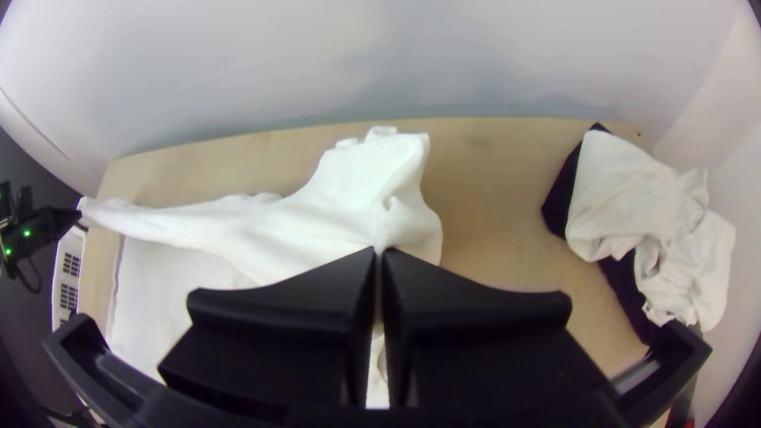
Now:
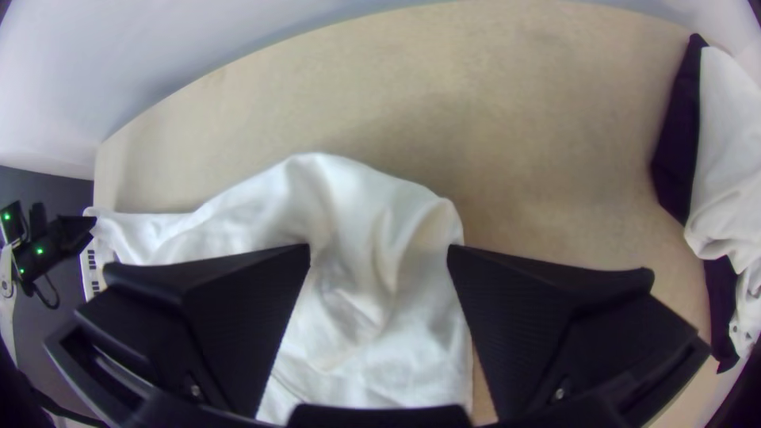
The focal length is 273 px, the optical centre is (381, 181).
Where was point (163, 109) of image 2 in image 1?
[204, 148]
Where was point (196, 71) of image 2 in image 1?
[238, 128]
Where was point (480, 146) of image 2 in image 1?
[432, 201]
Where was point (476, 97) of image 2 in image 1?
[432, 175]
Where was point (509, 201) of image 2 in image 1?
[447, 230]
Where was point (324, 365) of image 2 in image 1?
hidden
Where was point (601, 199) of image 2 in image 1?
[505, 230]
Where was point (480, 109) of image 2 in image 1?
[434, 182]
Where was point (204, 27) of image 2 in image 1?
[259, 98]
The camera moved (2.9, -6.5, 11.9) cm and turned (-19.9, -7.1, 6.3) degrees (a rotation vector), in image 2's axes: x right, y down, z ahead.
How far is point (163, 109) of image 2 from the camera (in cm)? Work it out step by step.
In image 1: (204, 148)
Lens distortion: too large to triangulate
Depth by eye ~ 26.8 cm
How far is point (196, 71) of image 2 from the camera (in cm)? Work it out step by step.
In image 1: (238, 128)
Lens distortion: too large to triangulate
Depth by eye ~ 27.5 cm
